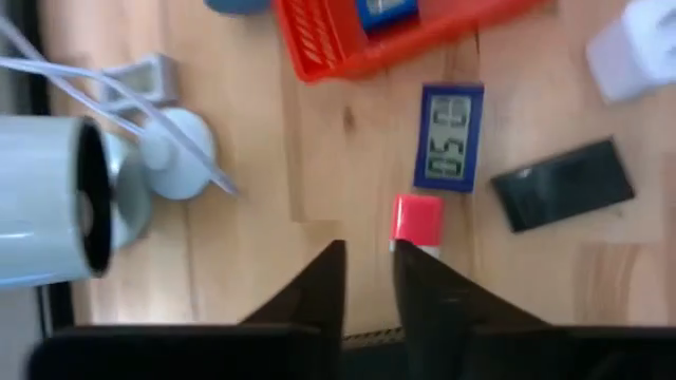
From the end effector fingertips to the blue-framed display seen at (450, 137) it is 11.7 cm.
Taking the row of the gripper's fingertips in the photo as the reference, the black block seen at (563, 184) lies above it.
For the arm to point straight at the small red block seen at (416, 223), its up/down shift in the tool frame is 2.6 cm down.
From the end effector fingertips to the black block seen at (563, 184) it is 13.3 cm.
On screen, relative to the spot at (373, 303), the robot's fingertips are higher.
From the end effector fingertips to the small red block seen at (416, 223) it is 9.0 cm.
